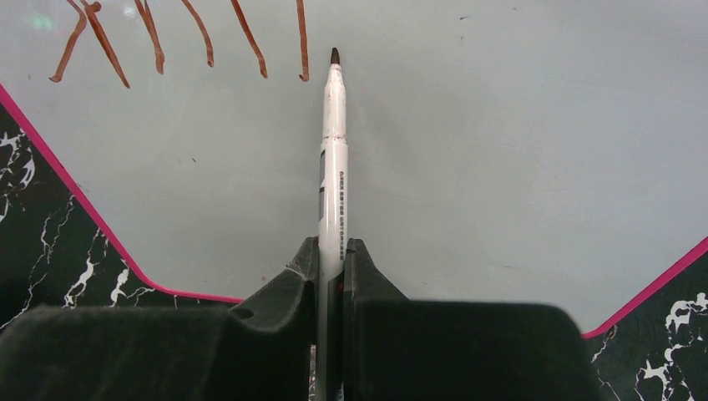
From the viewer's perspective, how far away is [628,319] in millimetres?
293

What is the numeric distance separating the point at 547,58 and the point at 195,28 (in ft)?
0.417

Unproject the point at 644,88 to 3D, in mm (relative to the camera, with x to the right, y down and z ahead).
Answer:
(106, -42, 131)

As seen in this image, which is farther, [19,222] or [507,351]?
[19,222]

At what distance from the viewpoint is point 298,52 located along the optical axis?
5.31 inches

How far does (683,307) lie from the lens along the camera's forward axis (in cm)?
29.2

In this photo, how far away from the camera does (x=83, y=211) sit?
33.2 centimetres

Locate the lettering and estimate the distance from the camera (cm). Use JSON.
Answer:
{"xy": [209, 50], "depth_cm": 13.8}

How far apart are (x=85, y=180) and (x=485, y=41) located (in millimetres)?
215

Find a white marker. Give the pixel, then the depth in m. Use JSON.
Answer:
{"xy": [334, 150], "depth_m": 0.125}

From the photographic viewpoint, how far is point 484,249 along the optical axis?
207mm

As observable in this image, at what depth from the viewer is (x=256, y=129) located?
0.164 metres

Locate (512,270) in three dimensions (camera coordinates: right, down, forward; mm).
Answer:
(95, 40, 218)

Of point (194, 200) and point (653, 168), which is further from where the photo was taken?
point (194, 200)

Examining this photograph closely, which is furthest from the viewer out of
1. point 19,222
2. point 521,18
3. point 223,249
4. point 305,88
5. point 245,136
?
point 19,222

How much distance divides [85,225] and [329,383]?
336mm

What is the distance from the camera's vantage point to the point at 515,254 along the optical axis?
0.207 m

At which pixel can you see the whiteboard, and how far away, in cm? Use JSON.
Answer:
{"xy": [501, 150], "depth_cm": 15.7}

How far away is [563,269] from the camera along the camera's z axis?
0.212m

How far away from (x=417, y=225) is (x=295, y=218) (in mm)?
68
